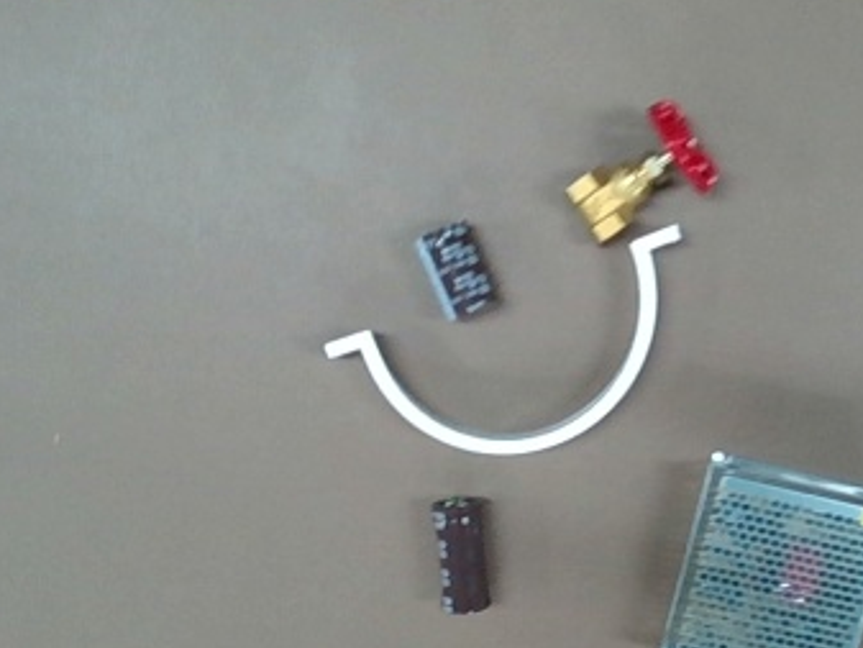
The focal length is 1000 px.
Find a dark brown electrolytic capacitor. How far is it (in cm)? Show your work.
Location: (457, 516)
Endpoints: (458, 497), (464, 612)
Size in pixels = sqrt((464 - 458)^2 + (612 - 497)^2) = 115 px
Real size: about 6.5 cm
Distance = focal length * real size / size in pixels = 1000 * 6.5 / 115 = 56.5 cm
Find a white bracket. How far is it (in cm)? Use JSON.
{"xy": [480, 441], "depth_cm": 54.1}
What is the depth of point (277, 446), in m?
0.564
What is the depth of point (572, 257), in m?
0.546
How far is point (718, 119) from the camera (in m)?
0.533
